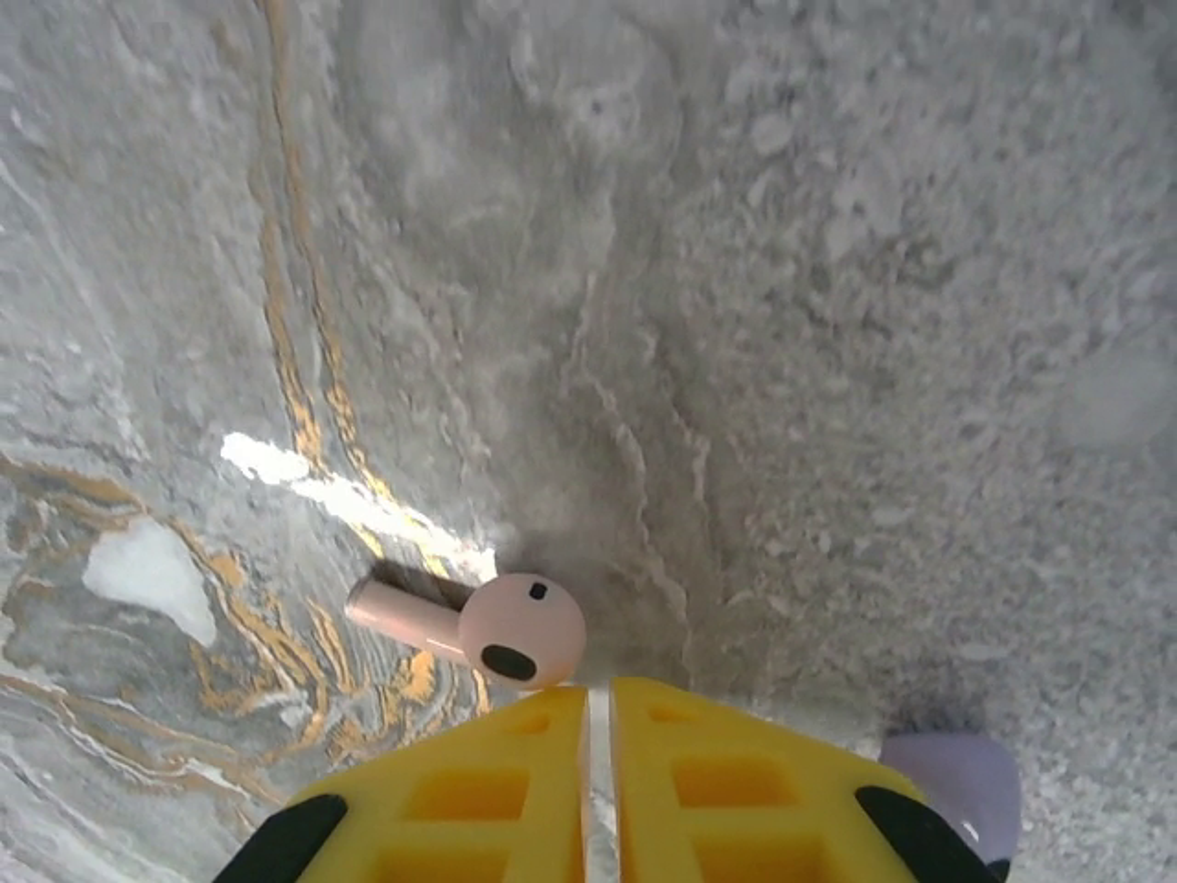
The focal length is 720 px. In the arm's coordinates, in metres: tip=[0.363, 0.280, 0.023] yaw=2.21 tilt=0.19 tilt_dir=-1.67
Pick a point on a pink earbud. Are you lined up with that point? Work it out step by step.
Pink earbud: at (517, 630)
Where the gripper would land: (605, 681)
Gap right in the image ≈ -0.010 m
Gap up in the image ≈ 0.012 m
Image right, in the arm's axes = (cos(yaw), sin(yaw)) = (cos(2.21), sin(2.21)) = (-0.597, 0.803)
Image up, in the arm's axes = (-sin(yaw), cos(yaw)) = (-0.803, -0.597)
Move = gap right · image right + gap up · image up = -0.010 · (-0.597, 0.803) + 0.012 · (-0.803, -0.597) = (-0.004, -0.015) m
Target = tip + move = (0.363, 0.280) + (-0.004, -0.015) = (0.359, 0.265) m
Length of the move = √((-0.004)² + (-0.015)²) = 0.016 m
Lined up (within 0.02 m)? 0.016 < 0.02, so yes
